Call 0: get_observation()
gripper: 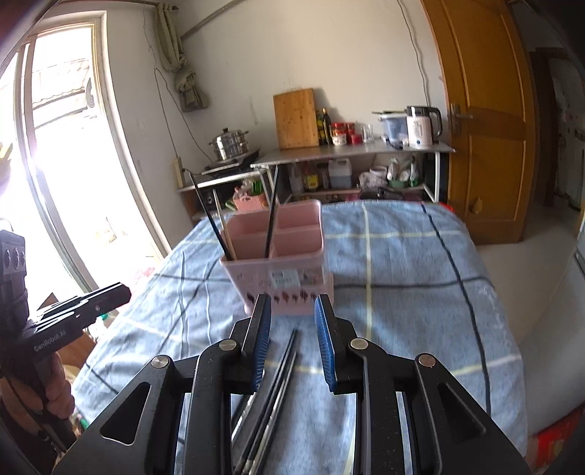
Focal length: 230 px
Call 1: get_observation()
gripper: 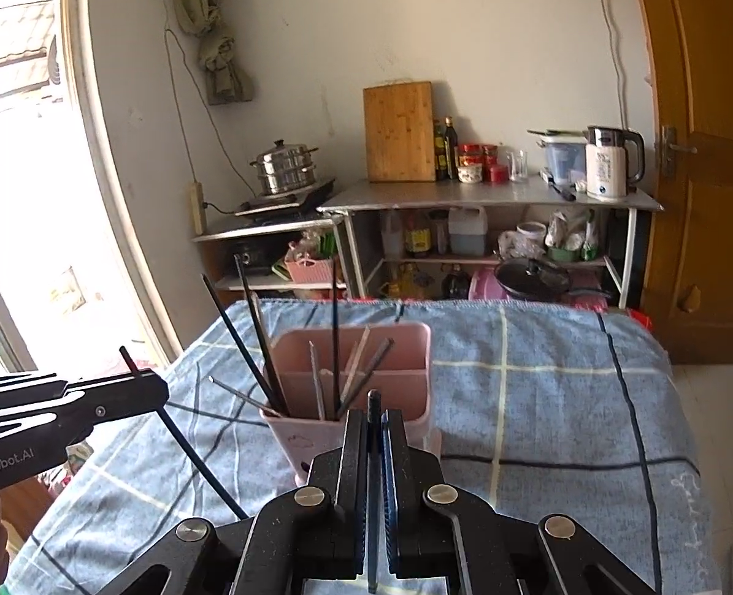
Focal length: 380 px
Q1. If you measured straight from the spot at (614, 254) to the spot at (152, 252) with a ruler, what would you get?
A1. Approximately 74.0 in

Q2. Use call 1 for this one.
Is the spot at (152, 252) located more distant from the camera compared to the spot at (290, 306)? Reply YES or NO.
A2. YES

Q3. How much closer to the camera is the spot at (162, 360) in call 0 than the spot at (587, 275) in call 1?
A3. 50.7 in

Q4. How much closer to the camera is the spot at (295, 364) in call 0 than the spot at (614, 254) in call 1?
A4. 40.1 in

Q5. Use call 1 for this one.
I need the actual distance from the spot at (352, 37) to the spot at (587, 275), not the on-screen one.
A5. Approximately 56.6 in

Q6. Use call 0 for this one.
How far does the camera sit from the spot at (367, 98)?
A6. Approximately 49.3 in

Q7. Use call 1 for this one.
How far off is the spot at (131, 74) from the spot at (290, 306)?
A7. Approximately 51.8 in

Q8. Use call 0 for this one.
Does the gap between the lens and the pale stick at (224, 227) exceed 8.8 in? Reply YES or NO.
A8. YES

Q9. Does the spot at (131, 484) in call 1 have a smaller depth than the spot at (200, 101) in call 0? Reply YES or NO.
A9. YES

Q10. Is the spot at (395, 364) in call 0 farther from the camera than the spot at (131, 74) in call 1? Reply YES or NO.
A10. NO

